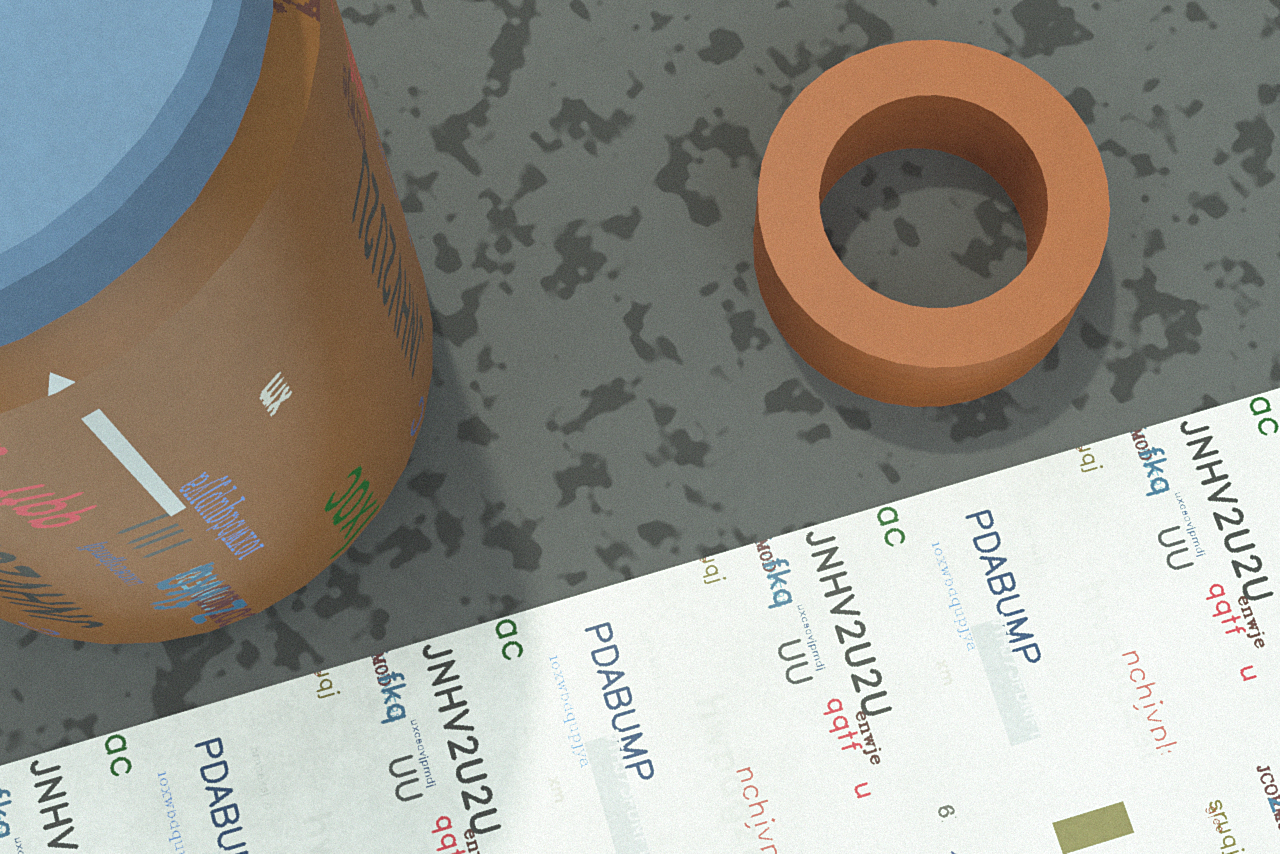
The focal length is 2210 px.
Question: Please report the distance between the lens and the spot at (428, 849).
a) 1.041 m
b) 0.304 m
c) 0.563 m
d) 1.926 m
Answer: b)

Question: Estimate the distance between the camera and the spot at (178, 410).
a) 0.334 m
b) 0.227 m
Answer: b)

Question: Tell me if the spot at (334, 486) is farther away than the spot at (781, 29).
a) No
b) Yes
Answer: a)

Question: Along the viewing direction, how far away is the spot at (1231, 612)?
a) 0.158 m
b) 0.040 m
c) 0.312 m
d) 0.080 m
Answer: c)

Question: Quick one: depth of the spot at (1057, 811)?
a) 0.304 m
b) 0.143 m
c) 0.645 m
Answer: a)

